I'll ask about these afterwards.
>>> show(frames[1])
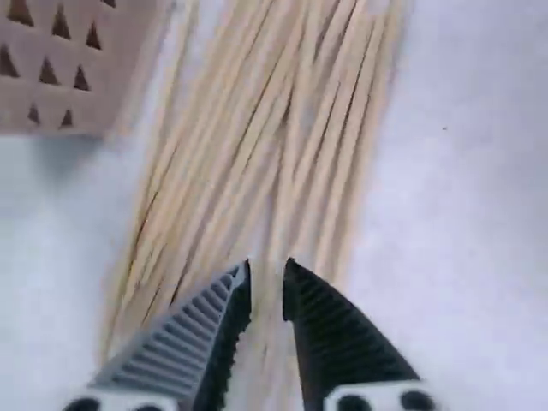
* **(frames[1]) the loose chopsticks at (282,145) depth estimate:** 0.165 meters
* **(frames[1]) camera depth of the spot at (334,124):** 0.158 meters
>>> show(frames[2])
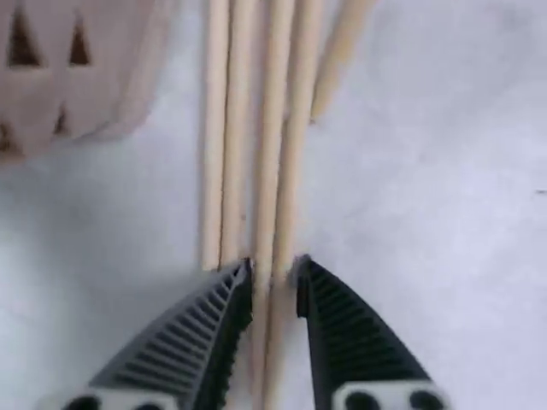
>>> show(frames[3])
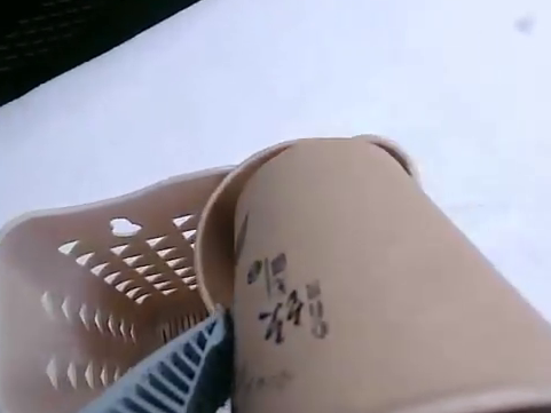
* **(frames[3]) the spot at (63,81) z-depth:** 0.389 meters
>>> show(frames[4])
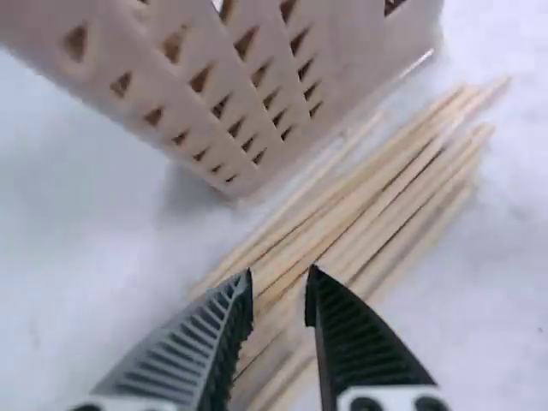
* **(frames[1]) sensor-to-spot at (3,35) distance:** 0.108 meters
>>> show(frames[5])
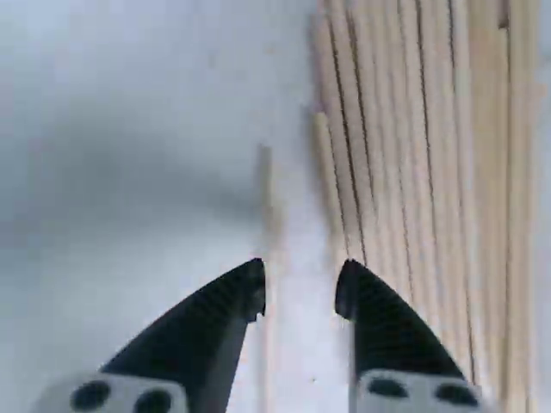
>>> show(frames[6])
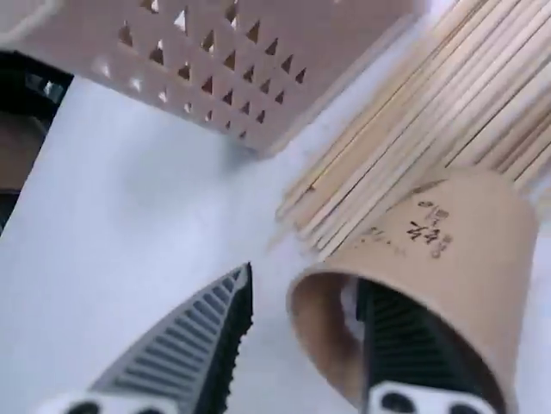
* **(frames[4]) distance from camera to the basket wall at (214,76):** 0.117 meters
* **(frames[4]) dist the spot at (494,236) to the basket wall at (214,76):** 0.135 meters
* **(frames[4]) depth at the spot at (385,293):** 0.174 meters
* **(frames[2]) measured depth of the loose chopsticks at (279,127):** 0.112 meters
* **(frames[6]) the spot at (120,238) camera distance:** 0.330 meters
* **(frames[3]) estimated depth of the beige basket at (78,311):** 0.228 meters
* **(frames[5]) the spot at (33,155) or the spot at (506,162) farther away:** The spot at (506,162)
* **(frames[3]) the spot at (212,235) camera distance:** 0.182 meters
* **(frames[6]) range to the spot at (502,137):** 0.187 meters
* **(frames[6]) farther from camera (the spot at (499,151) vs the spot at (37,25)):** The spot at (499,151)
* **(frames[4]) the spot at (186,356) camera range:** 0.090 meters
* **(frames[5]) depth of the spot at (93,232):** 0.148 meters
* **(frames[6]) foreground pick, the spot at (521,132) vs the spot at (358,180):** The spot at (521,132)
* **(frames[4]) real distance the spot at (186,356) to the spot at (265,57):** 0.090 meters
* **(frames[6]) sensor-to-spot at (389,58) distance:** 0.222 meters
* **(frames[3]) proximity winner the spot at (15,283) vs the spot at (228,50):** The spot at (15,283)
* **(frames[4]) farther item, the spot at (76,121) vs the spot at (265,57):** The spot at (76,121)
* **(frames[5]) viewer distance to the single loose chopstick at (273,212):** 0.157 meters
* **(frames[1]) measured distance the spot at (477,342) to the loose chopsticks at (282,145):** 0.112 meters
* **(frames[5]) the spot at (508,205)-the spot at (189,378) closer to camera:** The spot at (189,378)
